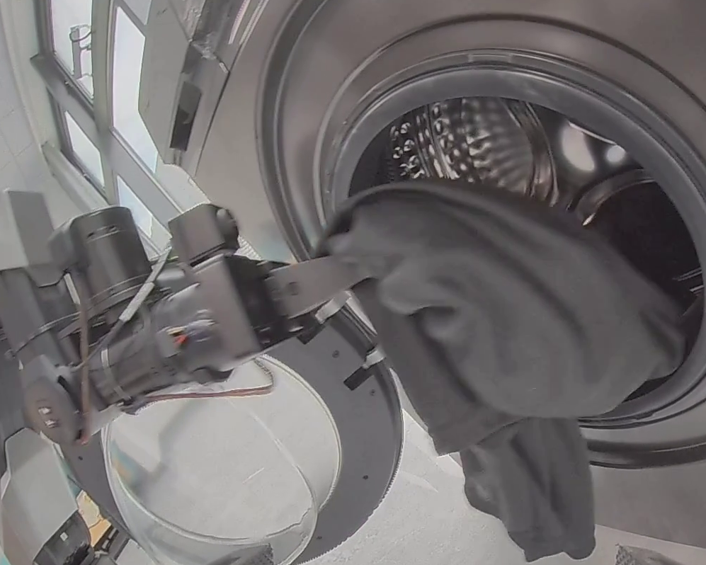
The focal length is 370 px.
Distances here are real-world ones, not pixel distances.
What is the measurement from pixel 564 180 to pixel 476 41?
0.346 meters

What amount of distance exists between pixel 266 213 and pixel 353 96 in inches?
7.13

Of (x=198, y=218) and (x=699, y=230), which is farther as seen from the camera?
(x=198, y=218)

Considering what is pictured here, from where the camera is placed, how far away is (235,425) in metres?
0.411

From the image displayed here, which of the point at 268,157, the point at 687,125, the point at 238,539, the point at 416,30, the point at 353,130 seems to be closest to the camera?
the point at 687,125

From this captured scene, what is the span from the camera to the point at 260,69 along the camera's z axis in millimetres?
254

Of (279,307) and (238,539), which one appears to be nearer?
(279,307)

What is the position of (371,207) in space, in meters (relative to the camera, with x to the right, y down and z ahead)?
(0.010, -0.043, 0.217)

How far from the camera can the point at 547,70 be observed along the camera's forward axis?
14.7 centimetres

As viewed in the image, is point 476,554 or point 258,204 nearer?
point 258,204

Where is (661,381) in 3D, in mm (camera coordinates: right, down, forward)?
(225, 64, 204)

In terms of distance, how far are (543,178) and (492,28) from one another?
357mm

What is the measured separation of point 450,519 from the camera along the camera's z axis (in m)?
0.576

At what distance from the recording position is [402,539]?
2.009 feet

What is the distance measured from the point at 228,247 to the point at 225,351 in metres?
0.059

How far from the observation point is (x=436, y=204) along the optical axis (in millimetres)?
202

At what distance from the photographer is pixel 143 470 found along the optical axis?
41.2 cm

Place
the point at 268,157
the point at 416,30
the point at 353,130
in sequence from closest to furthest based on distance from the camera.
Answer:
the point at 416,30, the point at 353,130, the point at 268,157

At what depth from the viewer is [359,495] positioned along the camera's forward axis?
0.444 meters

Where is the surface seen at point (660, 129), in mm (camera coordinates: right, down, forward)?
(127, -75, 124)

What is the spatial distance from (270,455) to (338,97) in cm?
38.3

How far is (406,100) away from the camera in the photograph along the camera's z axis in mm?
207

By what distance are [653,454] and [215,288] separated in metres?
0.394
